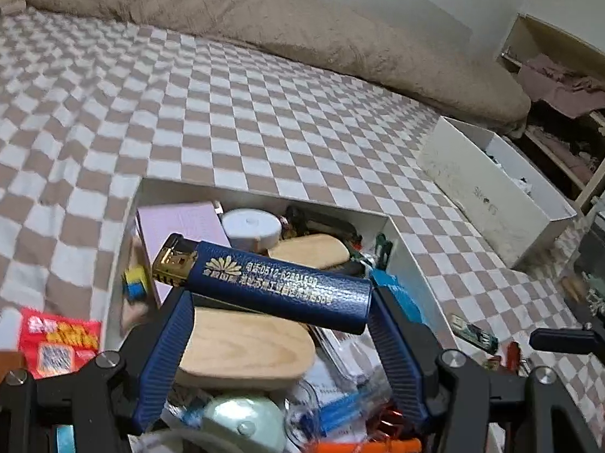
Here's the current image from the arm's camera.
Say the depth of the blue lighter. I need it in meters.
0.114 m.
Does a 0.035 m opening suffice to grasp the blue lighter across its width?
Yes.
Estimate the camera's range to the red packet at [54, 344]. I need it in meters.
0.171 m.
